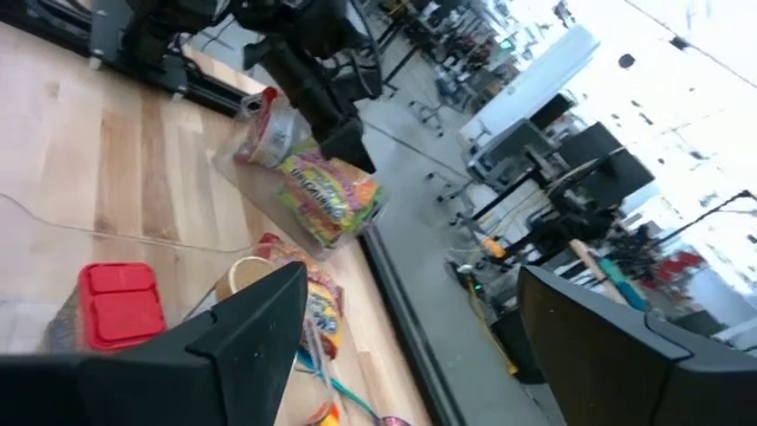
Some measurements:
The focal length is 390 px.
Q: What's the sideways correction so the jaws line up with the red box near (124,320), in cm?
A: I'd say 18.3 cm left.
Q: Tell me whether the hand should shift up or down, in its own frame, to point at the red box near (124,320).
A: Move down.
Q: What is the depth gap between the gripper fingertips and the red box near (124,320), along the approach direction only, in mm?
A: 121 mm from the fingertips.
